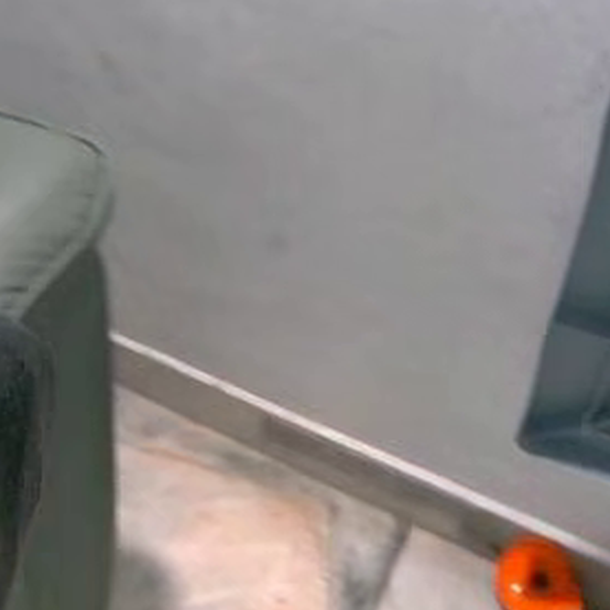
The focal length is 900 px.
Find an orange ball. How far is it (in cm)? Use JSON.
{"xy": [536, 580], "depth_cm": 98.4}
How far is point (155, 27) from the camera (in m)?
0.914
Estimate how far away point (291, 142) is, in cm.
90.1
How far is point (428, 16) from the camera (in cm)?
75.9
